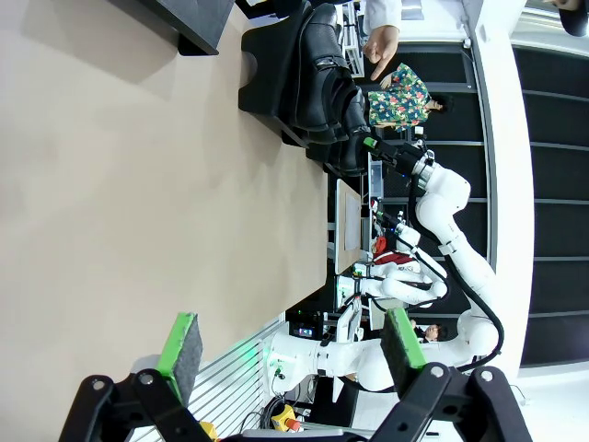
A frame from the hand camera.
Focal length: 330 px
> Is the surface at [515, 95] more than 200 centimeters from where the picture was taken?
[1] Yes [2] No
1
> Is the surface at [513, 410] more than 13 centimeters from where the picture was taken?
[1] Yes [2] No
2
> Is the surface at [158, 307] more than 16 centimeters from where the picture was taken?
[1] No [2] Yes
2
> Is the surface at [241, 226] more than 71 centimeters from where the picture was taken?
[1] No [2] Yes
1
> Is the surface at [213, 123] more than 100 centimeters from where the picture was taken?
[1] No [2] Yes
1
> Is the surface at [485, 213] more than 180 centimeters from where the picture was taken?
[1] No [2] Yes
2
